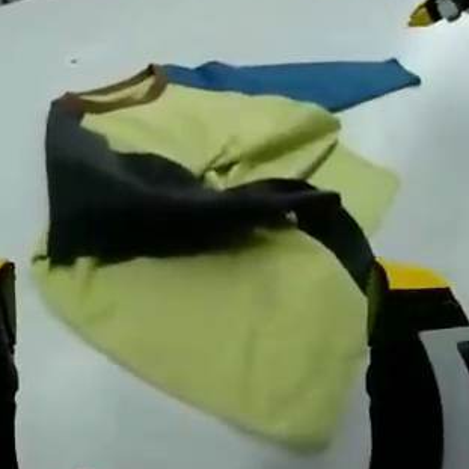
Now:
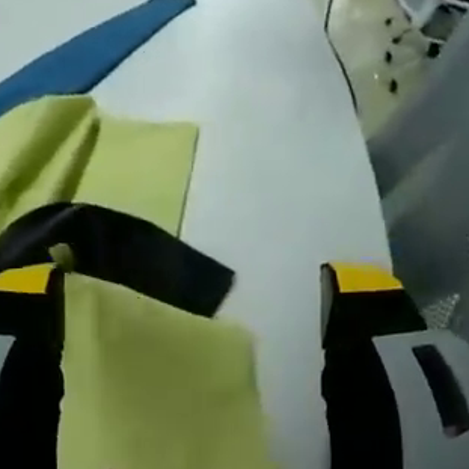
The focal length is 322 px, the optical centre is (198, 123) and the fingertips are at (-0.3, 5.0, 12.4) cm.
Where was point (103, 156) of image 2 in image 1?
[331, 166]
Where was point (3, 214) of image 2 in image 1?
[246, 169]
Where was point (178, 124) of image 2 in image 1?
[386, 171]
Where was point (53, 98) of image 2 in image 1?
[314, 108]
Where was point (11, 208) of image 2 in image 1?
[253, 168]
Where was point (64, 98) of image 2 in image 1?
[321, 112]
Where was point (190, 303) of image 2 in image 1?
[359, 285]
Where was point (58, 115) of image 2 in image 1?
[313, 121]
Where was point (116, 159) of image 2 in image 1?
[340, 173]
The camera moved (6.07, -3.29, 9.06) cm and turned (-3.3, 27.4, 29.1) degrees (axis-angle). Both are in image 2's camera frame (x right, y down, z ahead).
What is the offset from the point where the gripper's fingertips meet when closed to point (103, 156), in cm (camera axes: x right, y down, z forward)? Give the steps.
Match in image 1: (331, 166)
Lens distortion: too large to triangulate
Estimated depth ≈ 24.2 cm
Right of the camera ≈ -7.4 cm
Down from the camera ≈ 2.6 cm
From the fingertips = (right, down, depth) − fingertips = (-7.4, 2.6, 24.2) − (-0.3, 5.0, 12.4) = (-7.1, -2.4, 11.8) cm
If I closed now, would that point be between the fingertips? no
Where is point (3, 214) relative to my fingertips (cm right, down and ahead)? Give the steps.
Match in image 1: (246, 169)
Lens distortion: too large to triangulate
Estimated depth ≈ 19.4 cm
Right of the camera ≈ -14.0 cm
Down from the camera ≈ 6.6 cm
From the fingertips = (right, down, depth) − fingertips = (-14.0, 6.6, 19.4) − (-0.3, 5.0, 12.4) = (-13.7, 1.6, 7.0) cm
If I closed now, would that point be between the fingertips? no
